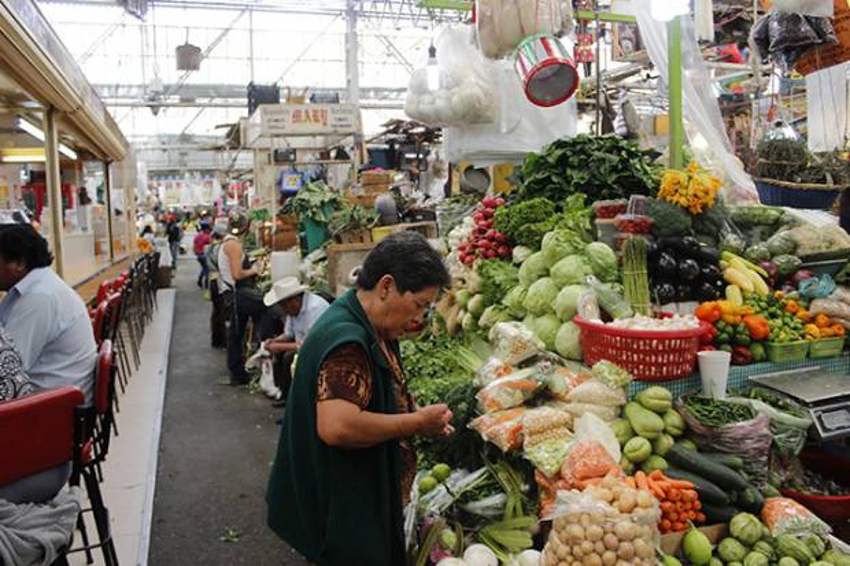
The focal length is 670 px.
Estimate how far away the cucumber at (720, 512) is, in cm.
264.3
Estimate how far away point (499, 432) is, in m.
2.934
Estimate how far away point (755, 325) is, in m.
3.170
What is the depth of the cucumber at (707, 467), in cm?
265.2
